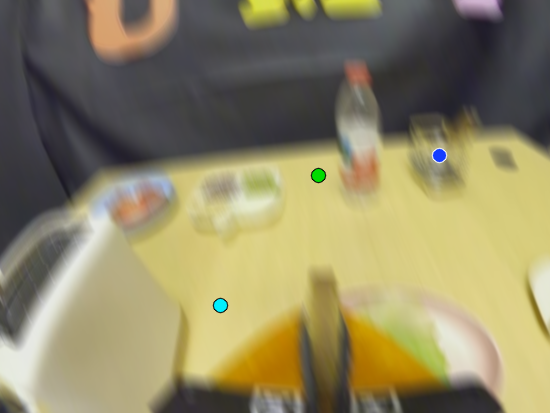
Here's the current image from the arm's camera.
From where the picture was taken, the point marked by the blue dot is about 408mm away.
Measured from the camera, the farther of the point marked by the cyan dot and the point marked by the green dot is the point marked by the green dot.
